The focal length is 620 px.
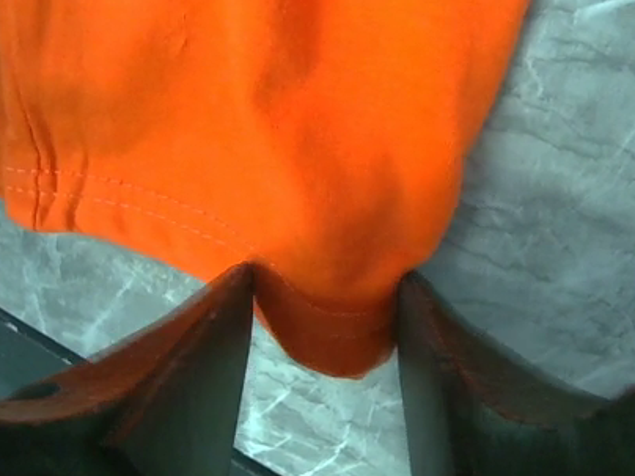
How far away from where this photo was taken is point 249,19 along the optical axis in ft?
0.400

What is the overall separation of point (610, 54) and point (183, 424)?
94 mm

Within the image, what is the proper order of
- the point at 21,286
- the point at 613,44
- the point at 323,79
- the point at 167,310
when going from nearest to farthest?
the point at 613,44 → the point at 323,79 → the point at 167,310 → the point at 21,286

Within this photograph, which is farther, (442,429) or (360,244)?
(360,244)

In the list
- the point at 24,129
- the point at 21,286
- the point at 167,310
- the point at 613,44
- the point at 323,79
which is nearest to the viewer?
the point at 613,44

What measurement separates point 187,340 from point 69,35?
9.3 cm

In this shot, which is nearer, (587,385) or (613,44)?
(613,44)

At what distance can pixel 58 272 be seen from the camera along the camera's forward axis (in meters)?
0.213

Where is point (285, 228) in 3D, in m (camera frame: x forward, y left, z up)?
(0.144, 0.007, 0.002)

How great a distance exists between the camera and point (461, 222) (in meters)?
0.136

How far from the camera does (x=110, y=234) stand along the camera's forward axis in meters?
0.184

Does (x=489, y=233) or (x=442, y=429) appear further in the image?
(x=489, y=233)

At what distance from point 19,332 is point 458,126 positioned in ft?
0.636

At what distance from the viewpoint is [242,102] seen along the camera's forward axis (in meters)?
0.134

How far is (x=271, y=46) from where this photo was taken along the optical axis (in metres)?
0.124

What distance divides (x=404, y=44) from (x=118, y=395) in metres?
0.081

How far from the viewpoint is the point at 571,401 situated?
0.070 meters

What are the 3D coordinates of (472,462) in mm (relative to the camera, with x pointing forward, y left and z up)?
(53, -13, -19)

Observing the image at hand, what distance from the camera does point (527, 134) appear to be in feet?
0.395

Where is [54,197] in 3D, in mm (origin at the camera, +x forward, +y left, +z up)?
(184, 77, 12)

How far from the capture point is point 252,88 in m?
0.129

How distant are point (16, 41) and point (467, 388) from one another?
0.142 meters

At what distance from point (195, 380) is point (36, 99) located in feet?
0.356
